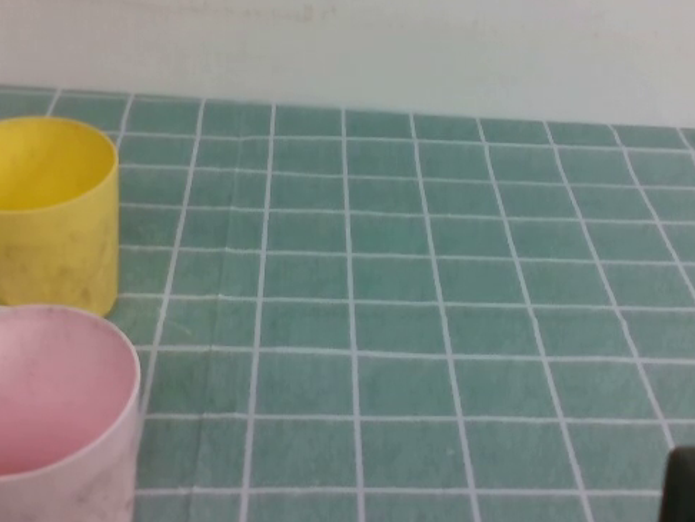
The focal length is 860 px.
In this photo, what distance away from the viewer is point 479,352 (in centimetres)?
45.6

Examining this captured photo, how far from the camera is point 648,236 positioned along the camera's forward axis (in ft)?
1.804

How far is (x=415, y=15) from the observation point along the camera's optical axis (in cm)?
60.3

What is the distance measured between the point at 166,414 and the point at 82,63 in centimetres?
31.9

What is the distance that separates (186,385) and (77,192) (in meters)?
0.113

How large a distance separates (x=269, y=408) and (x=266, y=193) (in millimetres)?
179

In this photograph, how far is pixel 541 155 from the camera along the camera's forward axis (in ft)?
2.026

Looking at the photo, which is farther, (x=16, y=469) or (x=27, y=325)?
(x=16, y=469)

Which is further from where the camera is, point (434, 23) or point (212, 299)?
point (434, 23)

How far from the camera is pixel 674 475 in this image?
108 millimetres

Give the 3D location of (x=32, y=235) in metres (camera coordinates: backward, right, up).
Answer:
(-0.379, -0.135, 0.011)

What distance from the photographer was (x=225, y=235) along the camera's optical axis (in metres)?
0.516

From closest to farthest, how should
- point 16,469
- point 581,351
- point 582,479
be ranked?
point 16,469 → point 582,479 → point 581,351

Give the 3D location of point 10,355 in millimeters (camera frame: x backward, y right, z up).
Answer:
(-332, -127, -36)

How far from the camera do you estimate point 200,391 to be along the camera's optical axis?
41.9 centimetres

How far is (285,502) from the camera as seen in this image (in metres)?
0.373

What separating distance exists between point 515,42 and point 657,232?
0.171 metres
